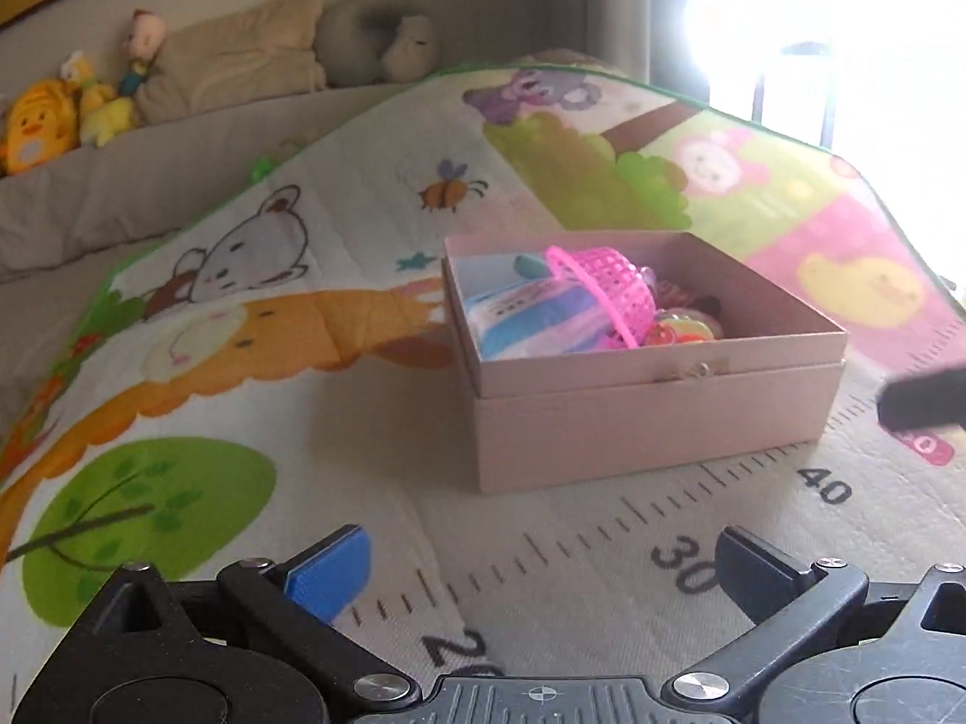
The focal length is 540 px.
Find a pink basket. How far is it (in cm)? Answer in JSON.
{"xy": [605, 271], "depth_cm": 27.6}
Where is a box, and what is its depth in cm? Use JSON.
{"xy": [584, 415], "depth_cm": 23.7}
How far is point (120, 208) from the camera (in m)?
0.95
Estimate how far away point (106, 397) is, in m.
0.32
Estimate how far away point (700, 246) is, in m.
0.39
